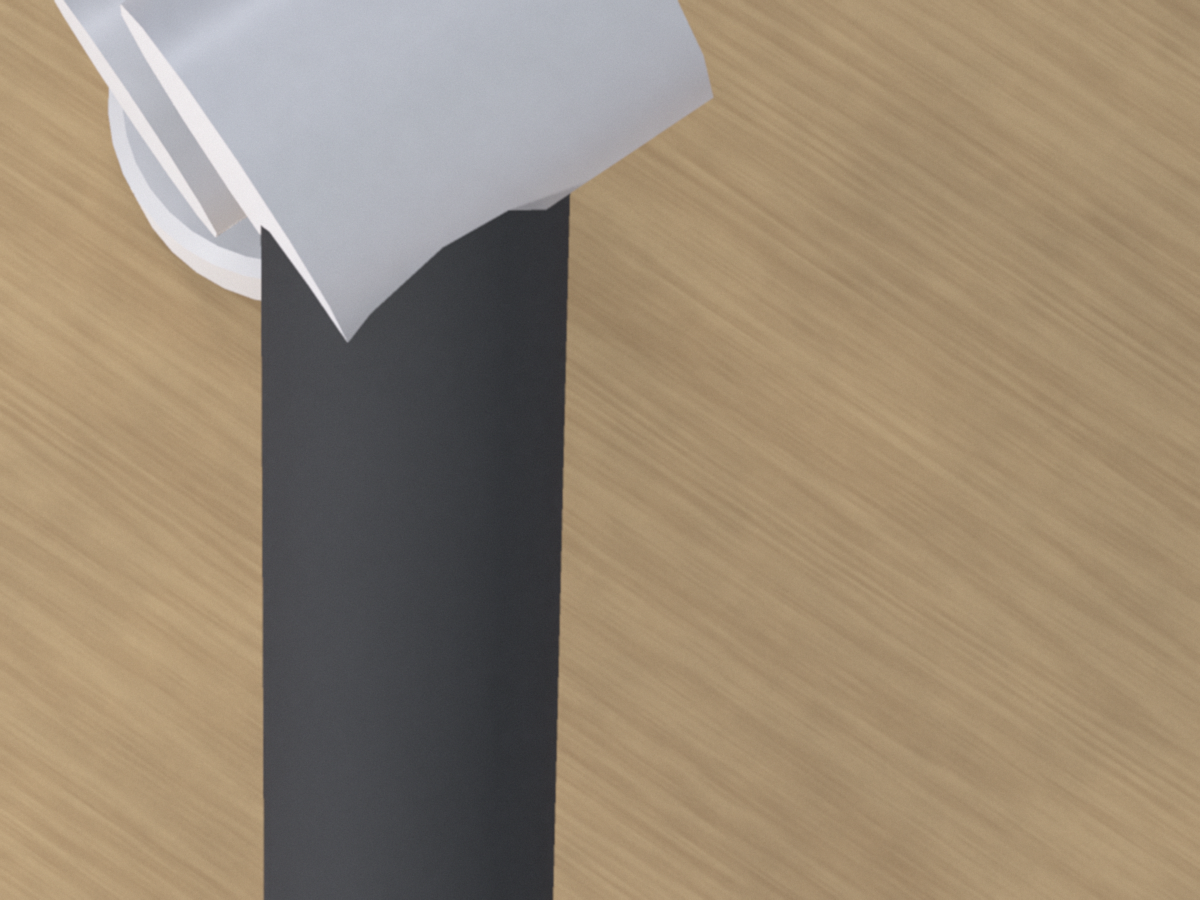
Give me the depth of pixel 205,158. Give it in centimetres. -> 80.7cm
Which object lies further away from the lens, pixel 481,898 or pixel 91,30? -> pixel 91,30
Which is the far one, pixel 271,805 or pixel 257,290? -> pixel 257,290
